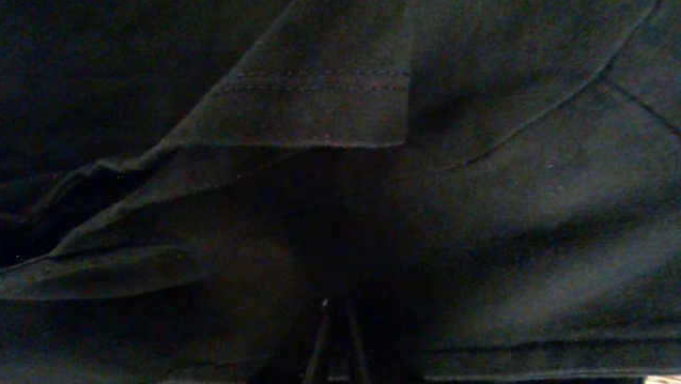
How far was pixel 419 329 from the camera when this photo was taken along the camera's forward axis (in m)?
0.094

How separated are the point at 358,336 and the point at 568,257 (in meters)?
0.055

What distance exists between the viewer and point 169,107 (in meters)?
0.111

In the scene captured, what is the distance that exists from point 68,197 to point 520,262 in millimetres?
136

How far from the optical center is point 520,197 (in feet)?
0.284

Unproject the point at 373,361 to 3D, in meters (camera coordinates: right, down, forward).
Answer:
(0.006, 0.030, 0.061)

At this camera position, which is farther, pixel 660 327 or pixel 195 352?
pixel 195 352

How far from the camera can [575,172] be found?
8.4 centimetres

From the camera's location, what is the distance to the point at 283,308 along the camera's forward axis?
0.333 ft

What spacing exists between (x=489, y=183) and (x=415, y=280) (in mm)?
32

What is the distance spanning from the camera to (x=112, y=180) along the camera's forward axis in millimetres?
107

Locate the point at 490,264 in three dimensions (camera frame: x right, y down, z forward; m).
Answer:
(0.038, 0.019, 0.089)

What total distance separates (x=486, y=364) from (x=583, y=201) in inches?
1.88

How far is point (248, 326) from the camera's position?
10.5 cm

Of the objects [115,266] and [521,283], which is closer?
[521,283]

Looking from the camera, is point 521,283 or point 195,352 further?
point 195,352

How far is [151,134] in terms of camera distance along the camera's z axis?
11.1 centimetres

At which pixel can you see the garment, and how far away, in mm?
(480,213), 88 mm
